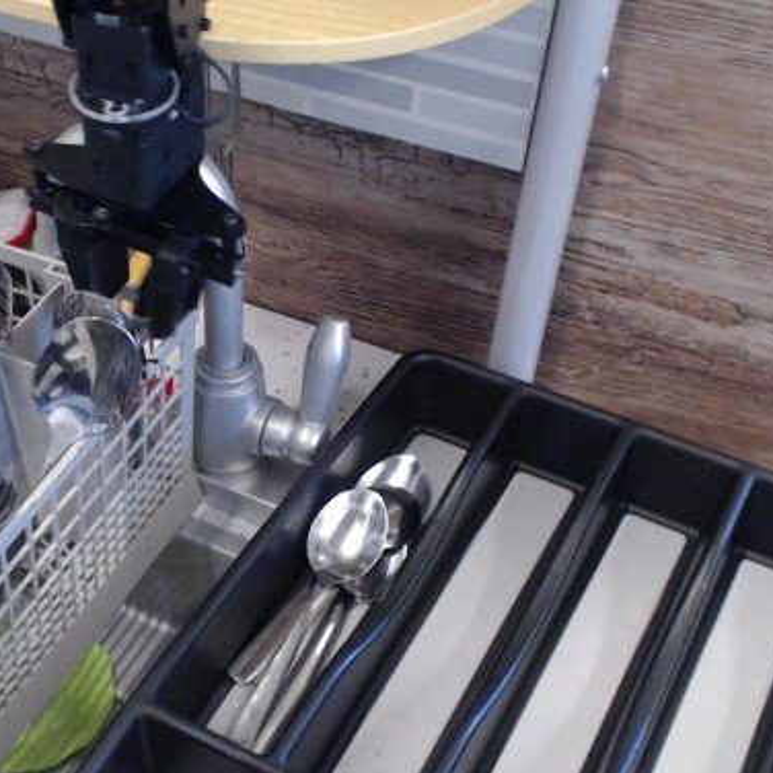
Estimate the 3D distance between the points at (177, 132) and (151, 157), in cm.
1.9
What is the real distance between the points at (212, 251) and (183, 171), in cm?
3.5
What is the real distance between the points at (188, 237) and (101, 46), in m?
0.085
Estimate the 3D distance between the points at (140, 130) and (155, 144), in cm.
1.7
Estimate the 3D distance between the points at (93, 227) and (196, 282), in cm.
5.0
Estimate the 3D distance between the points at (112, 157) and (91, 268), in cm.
6.8
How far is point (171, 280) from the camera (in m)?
0.507
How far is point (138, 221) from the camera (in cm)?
51.5
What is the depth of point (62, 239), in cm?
52.5
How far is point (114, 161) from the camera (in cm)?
48.0
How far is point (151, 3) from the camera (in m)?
0.439
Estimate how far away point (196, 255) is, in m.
0.503
